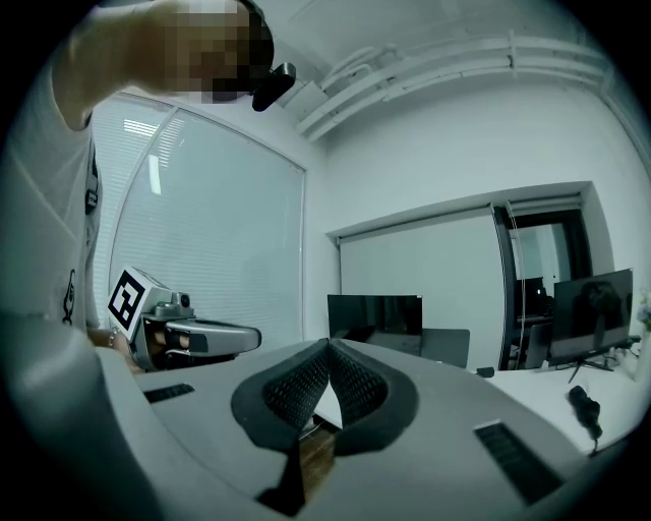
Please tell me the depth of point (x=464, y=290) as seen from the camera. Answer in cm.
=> 85
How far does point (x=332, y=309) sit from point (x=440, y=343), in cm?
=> 76
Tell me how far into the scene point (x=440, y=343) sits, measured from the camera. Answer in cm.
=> 73
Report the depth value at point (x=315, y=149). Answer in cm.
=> 159
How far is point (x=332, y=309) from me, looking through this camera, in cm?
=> 112
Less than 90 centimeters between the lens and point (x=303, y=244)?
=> Nope
